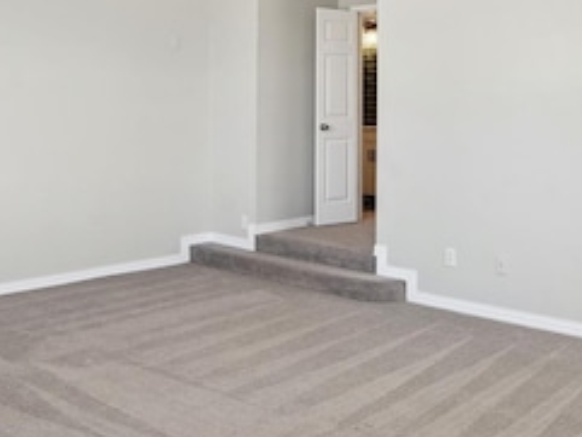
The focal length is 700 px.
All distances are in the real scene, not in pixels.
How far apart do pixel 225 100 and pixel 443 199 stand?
2632 mm

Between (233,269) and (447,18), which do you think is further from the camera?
(233,269)

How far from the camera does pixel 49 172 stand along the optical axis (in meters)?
5.85

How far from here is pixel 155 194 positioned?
656 cm

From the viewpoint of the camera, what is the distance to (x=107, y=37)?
238 inches

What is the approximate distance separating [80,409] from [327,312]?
1.96 meters

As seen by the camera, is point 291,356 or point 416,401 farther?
point 291,356

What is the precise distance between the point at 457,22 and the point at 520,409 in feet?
8.76

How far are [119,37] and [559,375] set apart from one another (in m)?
4.48

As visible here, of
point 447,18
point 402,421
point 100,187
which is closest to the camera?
point 402,421

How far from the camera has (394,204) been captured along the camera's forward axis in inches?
208

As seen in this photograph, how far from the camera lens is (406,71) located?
16.7ft

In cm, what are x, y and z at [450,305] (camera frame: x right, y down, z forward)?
(115, 60, 503)

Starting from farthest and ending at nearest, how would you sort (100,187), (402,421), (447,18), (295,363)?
(100,187), (447,18), (295,363), (402,421)

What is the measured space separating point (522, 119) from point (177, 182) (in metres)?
3.42

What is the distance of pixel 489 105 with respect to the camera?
4655 millimetres

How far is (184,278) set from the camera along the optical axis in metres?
6.12

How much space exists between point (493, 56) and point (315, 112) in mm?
2553

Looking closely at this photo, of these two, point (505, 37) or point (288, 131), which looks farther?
point (288, 131)

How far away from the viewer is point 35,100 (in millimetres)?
5686

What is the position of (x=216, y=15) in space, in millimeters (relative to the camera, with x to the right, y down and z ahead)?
(-717, -1989, 6668)

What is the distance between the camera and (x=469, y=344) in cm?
430

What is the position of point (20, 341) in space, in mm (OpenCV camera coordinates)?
(-1627, 717, 4514)
